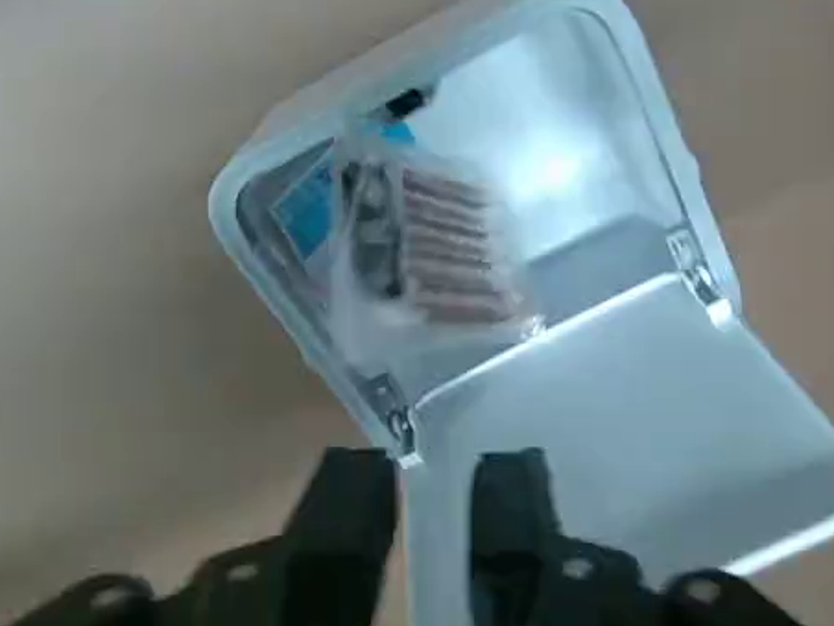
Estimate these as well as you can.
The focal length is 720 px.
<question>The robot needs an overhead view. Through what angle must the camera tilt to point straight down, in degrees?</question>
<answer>29 degrees</answer>
